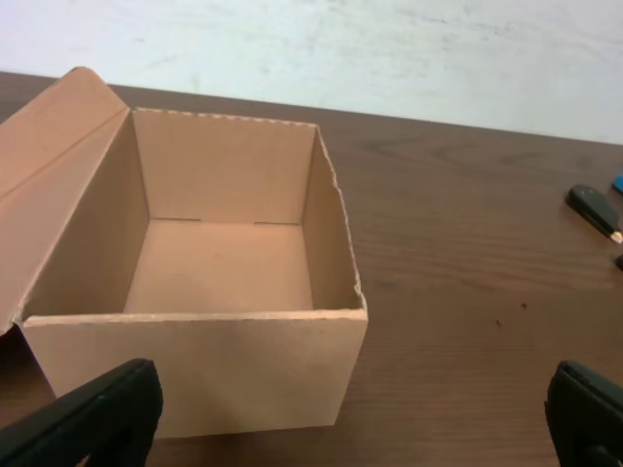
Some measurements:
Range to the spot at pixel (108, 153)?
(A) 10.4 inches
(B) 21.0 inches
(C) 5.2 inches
A
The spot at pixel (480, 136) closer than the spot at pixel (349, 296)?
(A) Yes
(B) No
B
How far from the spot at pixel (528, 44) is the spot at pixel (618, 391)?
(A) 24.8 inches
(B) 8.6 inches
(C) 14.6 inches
A
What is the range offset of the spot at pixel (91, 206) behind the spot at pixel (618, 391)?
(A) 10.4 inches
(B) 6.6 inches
B
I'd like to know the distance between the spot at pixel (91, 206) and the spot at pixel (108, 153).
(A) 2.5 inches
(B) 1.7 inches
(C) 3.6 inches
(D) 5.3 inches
B
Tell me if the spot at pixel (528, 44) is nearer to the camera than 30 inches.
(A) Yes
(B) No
A
